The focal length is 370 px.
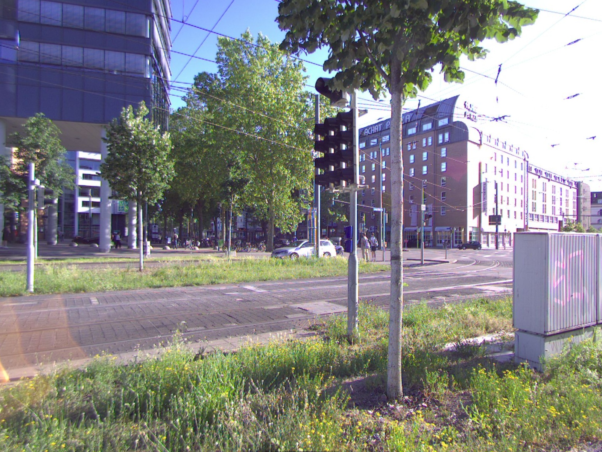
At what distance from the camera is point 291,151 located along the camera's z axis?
111 feet

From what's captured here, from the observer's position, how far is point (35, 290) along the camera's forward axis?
1017cm

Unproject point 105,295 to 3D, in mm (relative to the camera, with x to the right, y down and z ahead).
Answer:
(-4925, 1679, 9399)

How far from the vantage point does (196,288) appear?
431 inches

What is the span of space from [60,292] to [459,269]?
16254mm

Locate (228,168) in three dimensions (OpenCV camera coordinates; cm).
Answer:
(-523, -402, 2712)

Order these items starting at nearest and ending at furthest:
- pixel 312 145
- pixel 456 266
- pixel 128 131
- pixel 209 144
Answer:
pixel 312 145
pixel 128 131
pixel 456 266
pixel 209 144

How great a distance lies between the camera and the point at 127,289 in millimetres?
10526

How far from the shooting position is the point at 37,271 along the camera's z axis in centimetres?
1152

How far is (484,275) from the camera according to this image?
15101mm

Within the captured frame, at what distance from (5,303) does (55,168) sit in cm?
1689

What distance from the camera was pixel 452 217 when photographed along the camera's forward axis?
70352 mm

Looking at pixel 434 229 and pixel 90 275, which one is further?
pixel 434 229

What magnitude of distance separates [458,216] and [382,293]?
64972mm

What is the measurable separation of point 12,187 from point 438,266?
80.1 ft

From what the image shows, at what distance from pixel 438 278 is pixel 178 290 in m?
9.21

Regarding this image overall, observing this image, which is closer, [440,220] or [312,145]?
[312,145]

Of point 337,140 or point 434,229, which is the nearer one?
point 337,140

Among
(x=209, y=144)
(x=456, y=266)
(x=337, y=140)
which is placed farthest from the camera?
(x=209, y=144)

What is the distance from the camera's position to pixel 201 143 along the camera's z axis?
3077cm

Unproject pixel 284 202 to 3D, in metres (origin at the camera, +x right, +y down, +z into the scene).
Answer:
(-1.69, -2.33, 37.68)

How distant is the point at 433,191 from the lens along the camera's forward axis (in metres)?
73.9

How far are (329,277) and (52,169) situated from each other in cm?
1799
